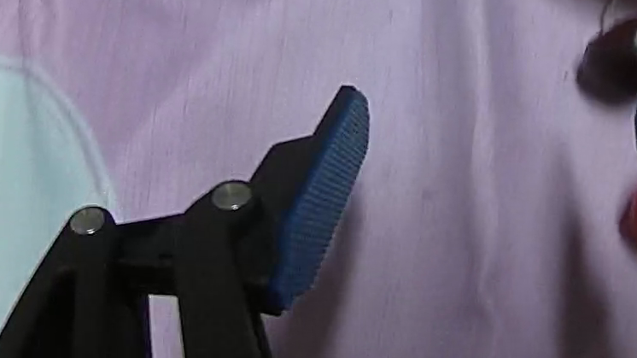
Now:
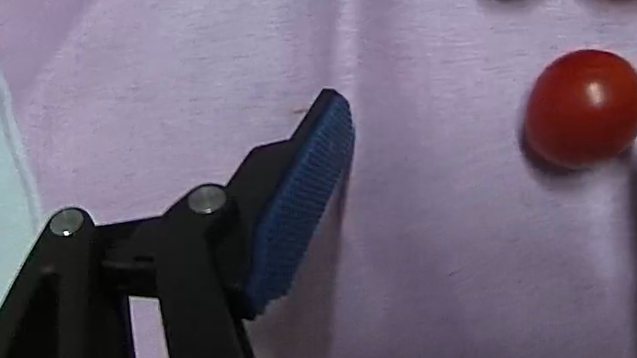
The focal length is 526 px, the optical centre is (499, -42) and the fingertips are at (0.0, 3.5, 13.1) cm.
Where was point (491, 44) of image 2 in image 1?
[599, 144]
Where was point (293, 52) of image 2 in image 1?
[422, 136]
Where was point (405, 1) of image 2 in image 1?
[527, 102]
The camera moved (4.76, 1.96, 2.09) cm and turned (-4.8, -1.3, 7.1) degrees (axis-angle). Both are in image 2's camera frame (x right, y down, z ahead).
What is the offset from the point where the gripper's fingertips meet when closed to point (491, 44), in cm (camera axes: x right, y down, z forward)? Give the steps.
Match in image 1: (599, 144)
Lens distortion: small
Corrected for the turn = (599, 144) rotated by (4.8, 1.3, -7.1) degrees = (628, 83)
Disparity in x = 628 − 491 = 137 px
Pixels from centre = 628 − 499 = 129 px
Depth = (focal length × move right − pixels from centre × move ahead) ÷ disparity = (526 × 4.76 − 129 × 2.09) ÷ 137 = (2503.76 − 269.61) ÷ 137 = 2234.15 ÷ 137 = 16.3 cm
Right of the camera = (x − centre x) × depth ÷ focal length = (491 − 499) × 16.3 ÷ 526 = -0.2 cm
Down from the camera = (y − centre y) × depth ÷ focal length = (44 − (-42)) × 16.3 ÷ 526 = 2.7 cm
From the fingertips = (right, down, depth) − fingertips = (-0.2, 2.7, 16.3) − (0.0, 3.5, 13.1) = (-0.2, -0.8, 3.2) cm
Between the fingers? no
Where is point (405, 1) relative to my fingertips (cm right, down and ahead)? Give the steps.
Match in image 1: (527, 102)
Lens distortion: small
Corrected for the turn = (527, 102) rotated by (4.8, 1.3, -7.1) degrees = (553, 51)
Disparity in x = 553 − 405 = 148 px
Pixels from centre = 553 − 499 = 54 px
Depth = (focal length × move right − pixels from centre × move ahead) ÷ disparity = (526 × 4.76 − 54 × 2.09) ÷ 148 = (2503.76 − 112.86) ÷ 148 = 2390.9 ÷ 148 = 16.2 cm
Right of the camera = (x − centre x) × depth ÷ focal length = (405 − 499) × 16.2 ÷ 526 = -2.9 cm
Down from the camera = (y − centre y) × depth ÷ focal length = (1 − (-42)) × 16.2 ÷ 526 = 1.3 cm
From the fingertips = (right, down, depth) − fingertips = (-2.9, 1.3, 16.2) − (0.0, 3.5, 13.1) = (-2.9, -2.2, 3.1) cm
Between the fingers? no
